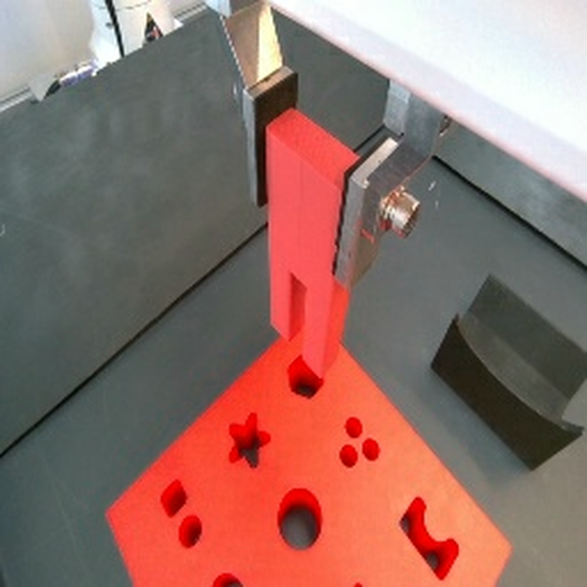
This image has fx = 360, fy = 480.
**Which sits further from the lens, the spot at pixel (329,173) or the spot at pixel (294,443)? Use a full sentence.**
For the spot at pixel (294,443) versus the spot at pixel (329,173), the deeper object is the spot at pixel (294,443).

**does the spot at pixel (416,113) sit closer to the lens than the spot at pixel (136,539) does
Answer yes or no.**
yes

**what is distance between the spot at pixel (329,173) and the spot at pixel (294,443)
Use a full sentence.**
The distance from the spot at pixel (329,173) to the spot at pixel (294,443) is 8.8 inches.

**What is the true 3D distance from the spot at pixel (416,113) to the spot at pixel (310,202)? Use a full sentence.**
The distance of the spot at pixel (416,113) from the spot at pixel (310,202) is about 1.8 inches.

